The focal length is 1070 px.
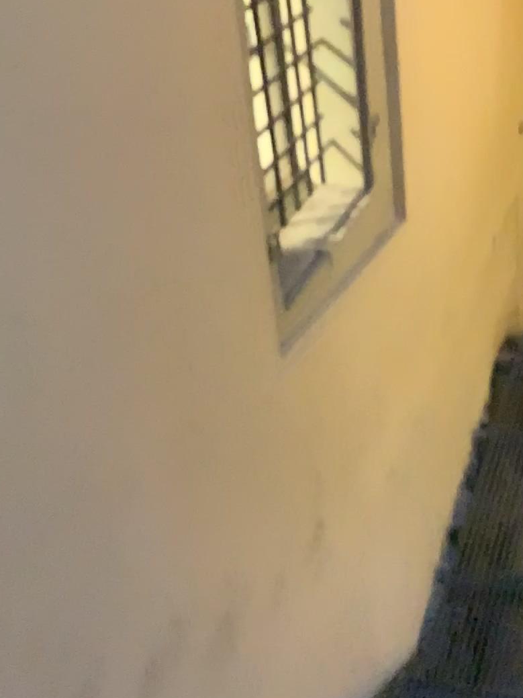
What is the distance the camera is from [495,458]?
187 inches

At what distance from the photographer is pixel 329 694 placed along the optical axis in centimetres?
327

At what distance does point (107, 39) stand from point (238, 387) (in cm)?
96

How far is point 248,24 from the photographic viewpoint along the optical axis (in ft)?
10.2

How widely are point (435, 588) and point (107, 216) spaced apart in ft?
9.21

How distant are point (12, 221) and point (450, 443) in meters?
3.27

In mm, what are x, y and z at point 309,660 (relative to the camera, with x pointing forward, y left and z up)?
(3115, -140, -903)

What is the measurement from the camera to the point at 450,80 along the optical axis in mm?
4092

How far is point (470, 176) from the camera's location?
4.48 meters

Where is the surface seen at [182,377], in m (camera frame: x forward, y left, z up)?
(2.20, 0.16, -0.06)

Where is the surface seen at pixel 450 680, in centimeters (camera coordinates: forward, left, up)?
(358, -64, -112)

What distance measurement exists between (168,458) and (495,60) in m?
3.13

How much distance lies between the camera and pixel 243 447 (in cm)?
257

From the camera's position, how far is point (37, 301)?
168cm

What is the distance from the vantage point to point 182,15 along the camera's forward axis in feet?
6.74

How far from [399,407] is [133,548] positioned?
199 centimetres

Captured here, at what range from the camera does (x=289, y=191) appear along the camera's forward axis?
3.30 m
